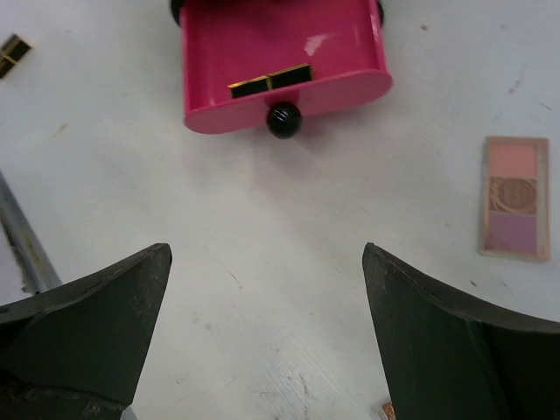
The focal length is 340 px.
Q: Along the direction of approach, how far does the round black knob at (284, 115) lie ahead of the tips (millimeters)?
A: 153 millimeters.
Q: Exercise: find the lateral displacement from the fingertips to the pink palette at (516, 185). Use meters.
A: Right by 0.202 meters.
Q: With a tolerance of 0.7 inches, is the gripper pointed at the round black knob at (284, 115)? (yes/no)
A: No.
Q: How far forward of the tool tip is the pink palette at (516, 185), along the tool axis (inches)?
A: 4.6 inches.
